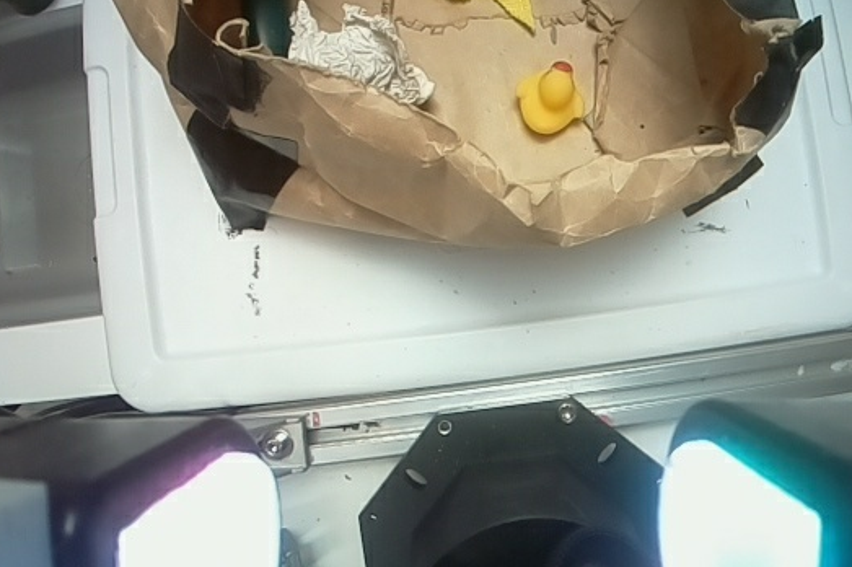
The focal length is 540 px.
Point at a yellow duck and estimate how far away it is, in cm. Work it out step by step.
Pixel: (548, 95)
Edge pixels: (536, 73), (565, 126)
Size in pixels = √((565 - 536)² + (126 - 73)²) = 60 px
True size ≈ 3.0 cm
Distance from the camera = focal length × true size / size in pixels = 540 × 3.0 / 60 = 27.0 cm
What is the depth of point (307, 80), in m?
0.157
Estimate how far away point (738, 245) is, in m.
0.278
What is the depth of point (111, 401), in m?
0.310
